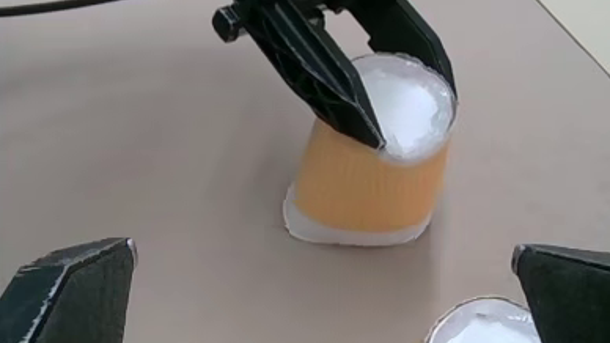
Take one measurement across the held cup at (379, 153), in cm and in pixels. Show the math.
True span ~ 9.1 cm
Edges: (344, 244), (416, 60)
Span in the image = sqrt((416 - 344)**2 + (244 - 60)**2) = 198 px
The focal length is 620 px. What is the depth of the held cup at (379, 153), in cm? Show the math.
Depth = focal length * true span / span in the image = 620 * 9.1 / 198 = 28.5 cm
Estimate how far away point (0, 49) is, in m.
0.372
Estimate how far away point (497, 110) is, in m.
0.386
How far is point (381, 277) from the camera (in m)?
0.292
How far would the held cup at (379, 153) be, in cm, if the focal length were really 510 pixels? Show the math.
Depth = focal length * true span / span in the image = 510 * 9.1 / 198 = 23.4 cm
